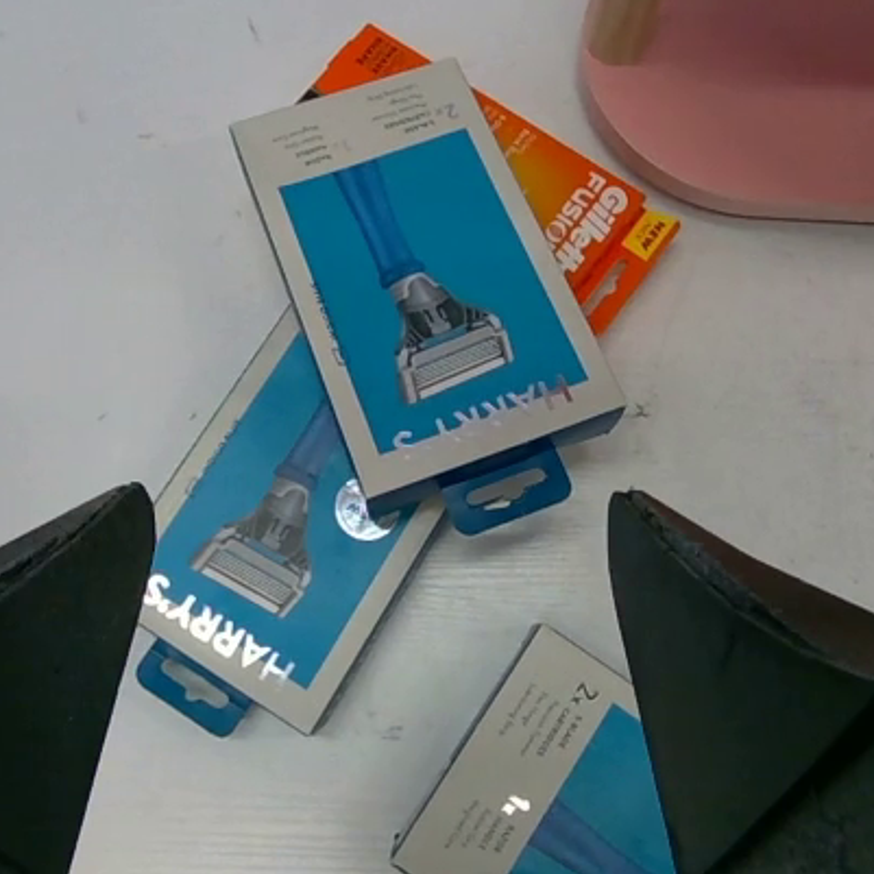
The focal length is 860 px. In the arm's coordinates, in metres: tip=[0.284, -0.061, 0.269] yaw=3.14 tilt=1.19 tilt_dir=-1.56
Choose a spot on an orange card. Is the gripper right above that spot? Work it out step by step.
Orange card: at (587, 210)
Spot straight below the gripper: (429, 610)
Offset right in the image ≈ 0.077 m
Offset up in the image ≈ 0.187 m
Image right, in the arm's axes = (cos(yaw), sin(yaw)) = (cos(3.14), sin(3.14)) = (-1.000, 0.002)
Image up, in the arm's axes = (-sin(yaw), cos(yaw)) = (-0.002, -1.000)
Move = offset right × image right + offset up × image up = 0.077 × (-1.000, 0.002) + 0.187 × (-0.002, -1.000) = (-0.077, -0.187) m
Target = tip + move = (0.284, -0.061) + (-0.077, -0.187) = (0.207, -0.248) m
Distance to move = √((-0.077)² + (-0.187)²) = 0.202 m
Lined up (within 0.02 m)? 0.202 ≥ 0.02, so no
